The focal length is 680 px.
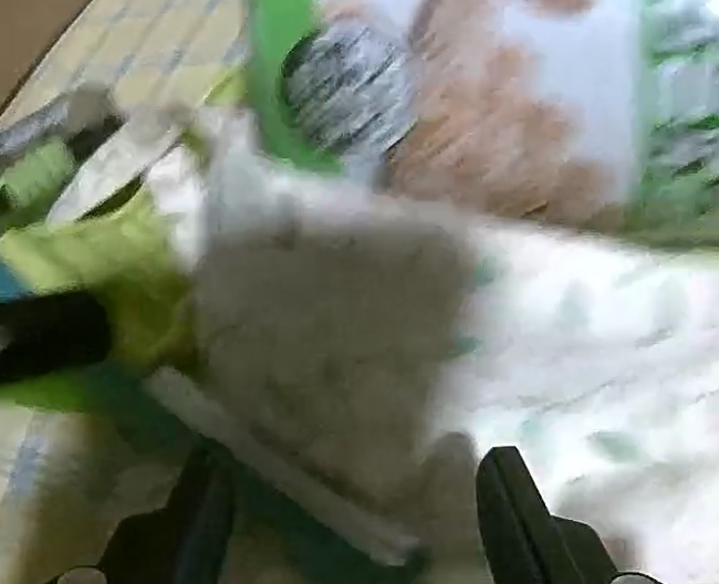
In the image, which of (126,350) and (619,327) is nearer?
(619,327)

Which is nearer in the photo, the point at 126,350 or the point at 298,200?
the point at 298,200

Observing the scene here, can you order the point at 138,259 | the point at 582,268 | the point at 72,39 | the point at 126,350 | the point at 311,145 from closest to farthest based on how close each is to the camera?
the point at 582,268
the point at 311,145
the point at 126,350
the point at 138,259
the point at 72,39

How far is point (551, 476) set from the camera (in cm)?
14.2

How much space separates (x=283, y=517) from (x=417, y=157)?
0.084 metres

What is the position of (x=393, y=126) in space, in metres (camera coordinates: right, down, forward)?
(0.007, -0.034, 0.136)

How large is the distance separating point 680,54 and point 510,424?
0.281ft

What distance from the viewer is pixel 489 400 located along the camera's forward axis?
14.3 cm

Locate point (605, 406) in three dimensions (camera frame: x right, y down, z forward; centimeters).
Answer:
(5.4, 2.5, 14.1)

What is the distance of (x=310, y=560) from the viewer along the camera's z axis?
0.464 feet

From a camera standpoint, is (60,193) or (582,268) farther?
(60,193)

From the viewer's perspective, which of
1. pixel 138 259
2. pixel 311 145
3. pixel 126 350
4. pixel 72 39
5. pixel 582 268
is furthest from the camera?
pixel 72 39

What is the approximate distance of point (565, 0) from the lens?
0.391 ft

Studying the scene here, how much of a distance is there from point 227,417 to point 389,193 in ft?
0.210

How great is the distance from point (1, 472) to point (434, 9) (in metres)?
0.173

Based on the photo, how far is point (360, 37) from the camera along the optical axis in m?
0.131

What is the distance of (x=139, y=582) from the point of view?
0.072 m

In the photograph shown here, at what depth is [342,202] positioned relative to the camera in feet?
0.401

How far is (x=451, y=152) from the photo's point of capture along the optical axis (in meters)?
0.137

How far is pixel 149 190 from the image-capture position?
20.1 centimetres

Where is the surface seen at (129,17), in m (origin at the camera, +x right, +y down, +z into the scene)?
(-0.123, -0.147, 0.328)

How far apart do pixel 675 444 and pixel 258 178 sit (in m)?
0.106

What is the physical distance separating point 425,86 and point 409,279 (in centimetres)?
3.9
